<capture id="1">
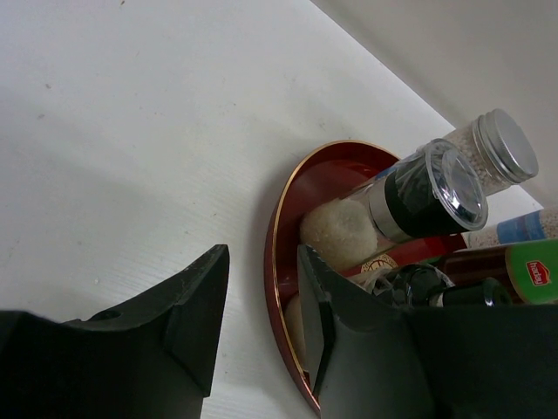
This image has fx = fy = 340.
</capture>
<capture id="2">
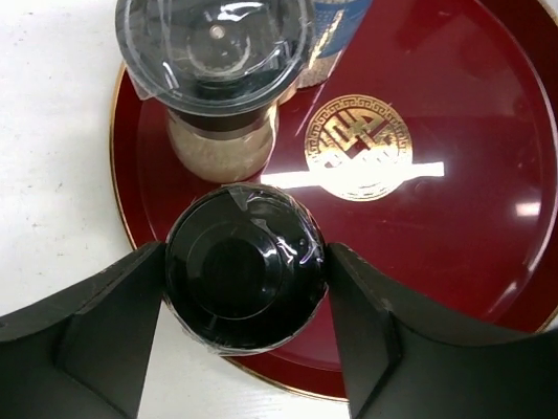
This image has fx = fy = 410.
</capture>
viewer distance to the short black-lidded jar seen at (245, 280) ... 126 millimetres.
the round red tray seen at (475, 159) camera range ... 276 millimetres.
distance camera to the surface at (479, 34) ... 287 millimetres.
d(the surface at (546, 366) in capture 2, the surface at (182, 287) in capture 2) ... 106 millimetres.
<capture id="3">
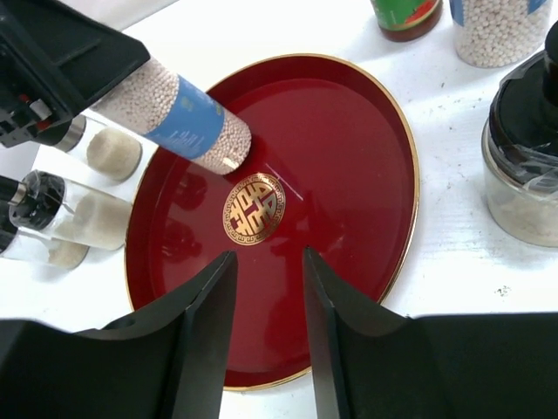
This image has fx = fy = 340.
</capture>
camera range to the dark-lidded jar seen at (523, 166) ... 131 millimetres.
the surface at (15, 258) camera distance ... 407 millimetres.
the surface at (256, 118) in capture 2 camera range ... 143 millimetres.
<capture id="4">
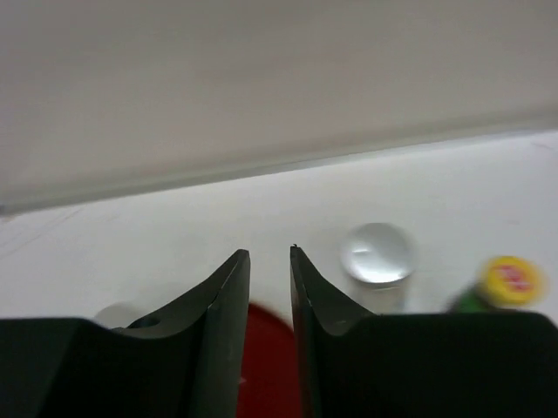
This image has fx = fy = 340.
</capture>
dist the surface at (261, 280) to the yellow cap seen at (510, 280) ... 305 millimetres.
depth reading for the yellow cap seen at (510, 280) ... 218 millimetres.
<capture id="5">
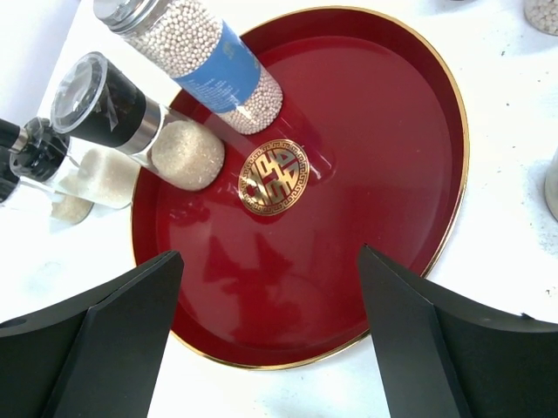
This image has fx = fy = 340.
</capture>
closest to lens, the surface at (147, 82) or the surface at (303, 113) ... The surface at (303, 113).
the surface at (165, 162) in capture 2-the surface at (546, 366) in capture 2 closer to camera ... The surface at (546, 366) in capture 2.
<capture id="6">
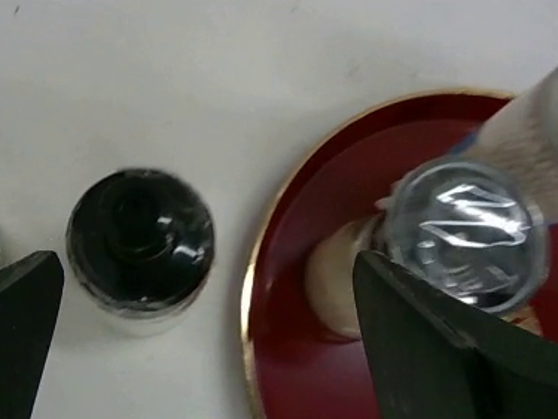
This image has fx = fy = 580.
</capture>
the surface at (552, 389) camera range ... 64 millimetres.
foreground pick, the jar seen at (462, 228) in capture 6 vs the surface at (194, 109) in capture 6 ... The jar seen at (462, 228) in capture 6.
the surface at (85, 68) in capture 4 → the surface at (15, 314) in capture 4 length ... 394 millimetres.
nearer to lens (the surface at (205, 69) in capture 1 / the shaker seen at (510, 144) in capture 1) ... The shaker seen at (510, 144) in capture 1.
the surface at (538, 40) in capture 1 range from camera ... 481 millimetres.
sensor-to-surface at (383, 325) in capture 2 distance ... 83 millimetres.
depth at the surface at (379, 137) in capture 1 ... 438 millimetres.
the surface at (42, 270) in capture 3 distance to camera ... 491 millimetres.
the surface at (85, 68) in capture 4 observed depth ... 445 millimetres.
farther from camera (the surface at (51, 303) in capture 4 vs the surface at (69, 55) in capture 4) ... The surface at (51, 303) in capture 4.
